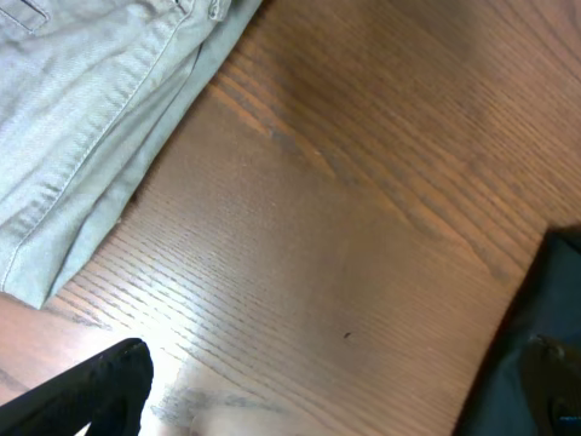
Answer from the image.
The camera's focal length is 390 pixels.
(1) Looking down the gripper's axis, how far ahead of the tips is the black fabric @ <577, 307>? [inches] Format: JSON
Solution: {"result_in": 8.8}
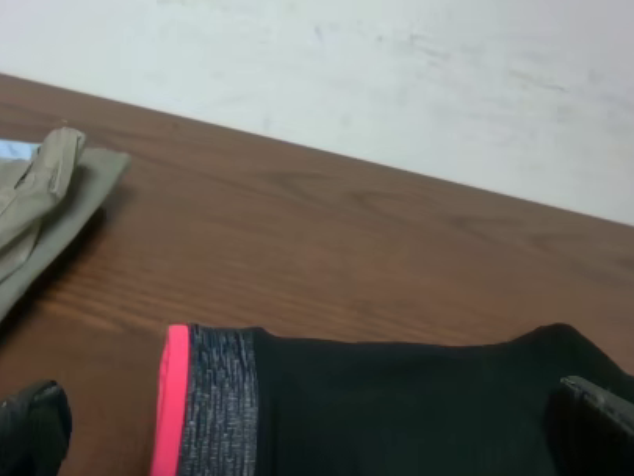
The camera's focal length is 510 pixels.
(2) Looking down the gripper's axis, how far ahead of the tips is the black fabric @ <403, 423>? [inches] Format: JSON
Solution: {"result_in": 5.2}
